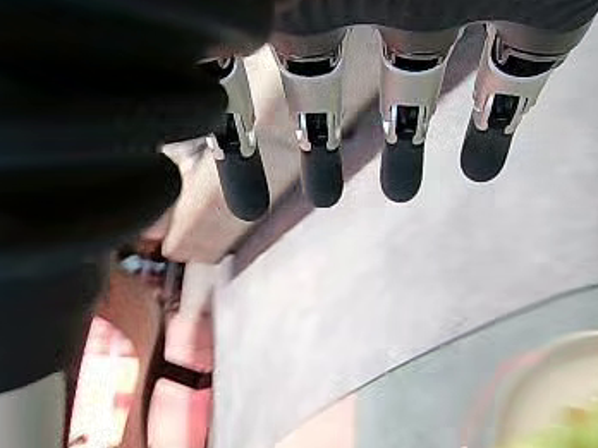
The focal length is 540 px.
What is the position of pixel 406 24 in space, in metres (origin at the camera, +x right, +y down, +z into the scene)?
(0.017, -0.031, 0.091)

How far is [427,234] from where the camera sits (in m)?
1.229

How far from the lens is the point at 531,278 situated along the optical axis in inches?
35.97

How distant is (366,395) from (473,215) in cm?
58.2

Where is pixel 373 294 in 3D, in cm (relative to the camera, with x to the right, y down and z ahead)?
(19.4, 18.1, 136.8)

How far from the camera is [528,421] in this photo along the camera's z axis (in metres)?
0.396

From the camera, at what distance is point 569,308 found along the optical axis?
40.7cm

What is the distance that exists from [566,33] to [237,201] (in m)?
0.114

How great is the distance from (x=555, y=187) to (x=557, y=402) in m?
0.637

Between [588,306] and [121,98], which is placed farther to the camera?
[588,306]

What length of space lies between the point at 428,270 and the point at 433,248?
0.051 m

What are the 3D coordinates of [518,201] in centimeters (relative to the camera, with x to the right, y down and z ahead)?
(41.2, -4.2, 100.2)

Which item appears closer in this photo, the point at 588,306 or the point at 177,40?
the point at 177,40

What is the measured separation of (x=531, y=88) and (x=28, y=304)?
0.131 m

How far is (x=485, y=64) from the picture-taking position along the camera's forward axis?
0.142 meters

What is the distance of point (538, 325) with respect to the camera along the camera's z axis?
1.416ft

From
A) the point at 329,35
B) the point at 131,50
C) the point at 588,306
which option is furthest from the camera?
the point at 588,306

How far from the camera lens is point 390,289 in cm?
130.5

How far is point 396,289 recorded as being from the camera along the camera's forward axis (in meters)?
1.281

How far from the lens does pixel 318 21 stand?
94 mm

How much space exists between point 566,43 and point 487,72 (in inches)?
1.39

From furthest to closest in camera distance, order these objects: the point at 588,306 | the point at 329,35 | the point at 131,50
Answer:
1. the point at 588,306
2. the point at 329,35
3. the point at 131,50

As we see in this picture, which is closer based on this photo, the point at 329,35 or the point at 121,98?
the point at 121,98
